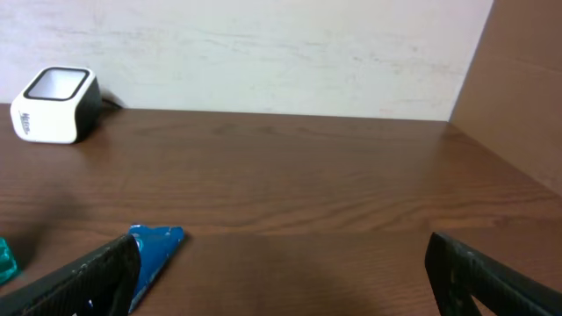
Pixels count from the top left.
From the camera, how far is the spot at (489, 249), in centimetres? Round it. about 33 cm
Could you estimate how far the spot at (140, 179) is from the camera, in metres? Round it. about 0.38 m
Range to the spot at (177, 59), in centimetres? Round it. about 54 cm
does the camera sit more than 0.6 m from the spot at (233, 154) no
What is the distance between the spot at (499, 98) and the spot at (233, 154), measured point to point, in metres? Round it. about 0.54 m
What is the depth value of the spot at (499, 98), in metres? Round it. about 0.57 m
